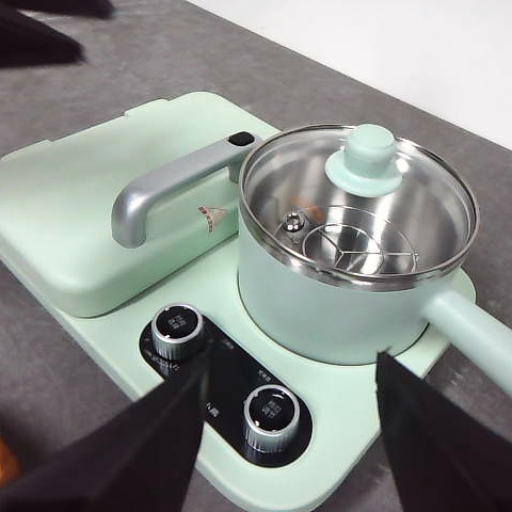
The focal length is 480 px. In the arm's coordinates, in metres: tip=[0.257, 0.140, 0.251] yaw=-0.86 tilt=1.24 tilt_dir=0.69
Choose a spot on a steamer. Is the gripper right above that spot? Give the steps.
Steamer: pixel (331, 309)
Going straight down, the gripper lands: below the picture
Offset right in the picture ~ 0.031 m
Offset up in the picture ~ 0.120 m
Picture right, in the arm's axes = (cos(yaw), sin(yaw)) = (cos(-0.86), sin(-0.86)) = (0.652, -0.758)
Picture up, in the arm's axes = (-sin(yaw), cos(yaw)) = (0.758, 0.652)
Move = offset right * picture right + offset up * picture up = 0.031 * (0.652, -0.758) + 0.120 * (0.758, 0.652) = (0.111, 0.055) m
Target = tip + move = (0.257, 0.140) + (0.111, 0.055) = (0.368, 0.195) m
Length of the move = sqrt(0.111**2 + 0.055**2) = 0.124 m
Lined up (within 0.02 m)? 0.124 >= 0.02, so no
